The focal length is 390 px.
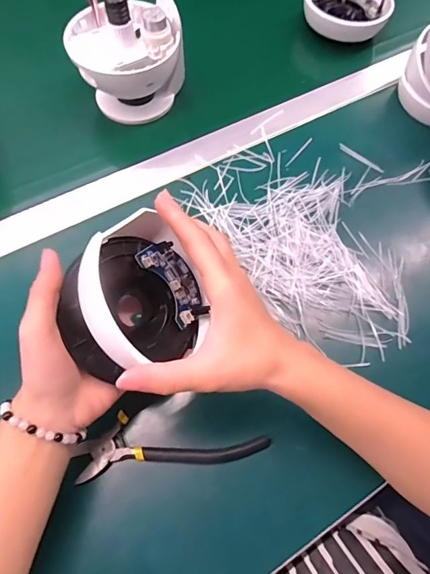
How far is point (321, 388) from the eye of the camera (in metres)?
0.247

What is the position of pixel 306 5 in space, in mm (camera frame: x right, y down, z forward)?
(123, -374, 512)

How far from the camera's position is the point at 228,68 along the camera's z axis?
1068 mm

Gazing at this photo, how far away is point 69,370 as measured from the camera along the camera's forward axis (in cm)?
25.1

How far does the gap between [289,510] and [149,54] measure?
1.480ft

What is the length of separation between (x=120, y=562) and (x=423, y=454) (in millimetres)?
229

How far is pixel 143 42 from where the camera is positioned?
1.348ft

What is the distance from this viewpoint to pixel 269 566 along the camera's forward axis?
275 mm

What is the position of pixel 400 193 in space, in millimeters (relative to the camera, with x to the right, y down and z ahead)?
(207, -104, 426)

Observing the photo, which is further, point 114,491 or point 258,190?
point 258,190

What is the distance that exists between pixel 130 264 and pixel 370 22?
0.495 m

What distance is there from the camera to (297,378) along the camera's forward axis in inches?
9.52

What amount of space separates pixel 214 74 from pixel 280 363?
1.049 metres

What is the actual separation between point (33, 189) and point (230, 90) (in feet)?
2.052

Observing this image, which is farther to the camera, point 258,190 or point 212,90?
point 212,90

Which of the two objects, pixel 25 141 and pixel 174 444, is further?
pixel 25 141

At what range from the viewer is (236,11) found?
1003 millimetres

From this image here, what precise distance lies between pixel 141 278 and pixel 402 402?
21.1cm

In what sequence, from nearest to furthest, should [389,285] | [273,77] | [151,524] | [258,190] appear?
[151,524] → [389,285] → [258,190] → [273,77]

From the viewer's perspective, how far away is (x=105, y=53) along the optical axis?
1.332 feet

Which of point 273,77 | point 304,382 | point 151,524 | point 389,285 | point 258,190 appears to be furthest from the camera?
point 273,77

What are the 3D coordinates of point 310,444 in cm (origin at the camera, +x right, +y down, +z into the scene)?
(7.7, 12.7, 31.1)

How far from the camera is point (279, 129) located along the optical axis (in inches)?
18.06
